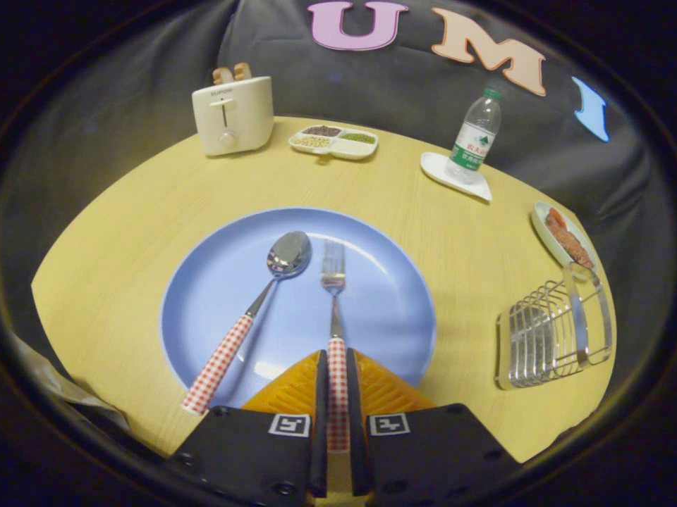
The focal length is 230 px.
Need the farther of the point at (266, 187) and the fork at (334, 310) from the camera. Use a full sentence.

Of the point at (266, 187) and the fork at (334, 310), the camera is farther from the point at (266, 187).

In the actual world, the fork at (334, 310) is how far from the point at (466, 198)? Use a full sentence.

The 3D distance between the fork at (334, 310) and the point at (466, 198) comes to 12.2 in.

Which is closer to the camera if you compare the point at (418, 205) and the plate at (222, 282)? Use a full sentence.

Between the point at (418, 205) and the plate at (222, 282), the lens is nearest to the plate at (222, 282).

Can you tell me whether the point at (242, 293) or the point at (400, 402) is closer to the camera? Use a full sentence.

Depth-wise, of the point at (242, 293) and the point at (400, 402), the nearer is the point at (400, 402).

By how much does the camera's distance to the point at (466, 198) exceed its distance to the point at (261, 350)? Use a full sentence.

The point at (466, 198) is farther from the camera than the point at (261, 350) by 6.9 in.

